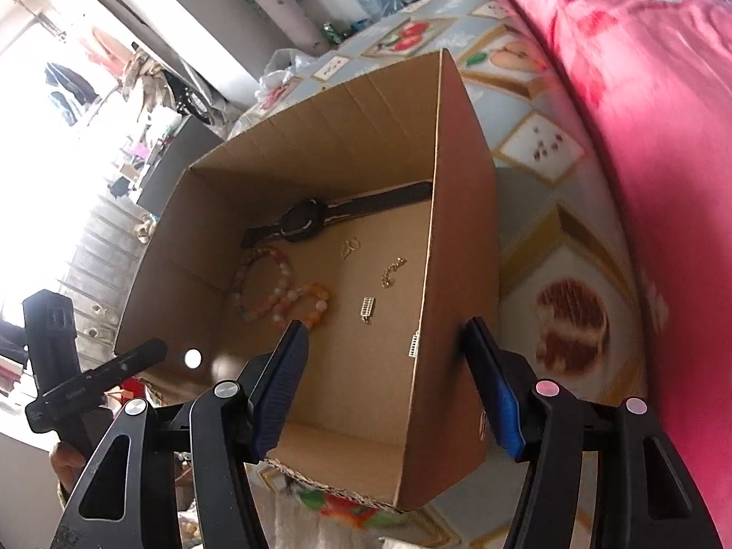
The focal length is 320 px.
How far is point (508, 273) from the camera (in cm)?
20.7
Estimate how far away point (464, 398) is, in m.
0.122
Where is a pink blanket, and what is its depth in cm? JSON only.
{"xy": [631, 63], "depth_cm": 18.9}
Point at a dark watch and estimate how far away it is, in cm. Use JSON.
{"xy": [303, 219], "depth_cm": 33.5}
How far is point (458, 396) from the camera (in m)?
0.116
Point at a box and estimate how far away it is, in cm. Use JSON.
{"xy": [382, 426], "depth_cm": 20.7}
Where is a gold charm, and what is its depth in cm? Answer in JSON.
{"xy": [387, 280], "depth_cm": 26.5}
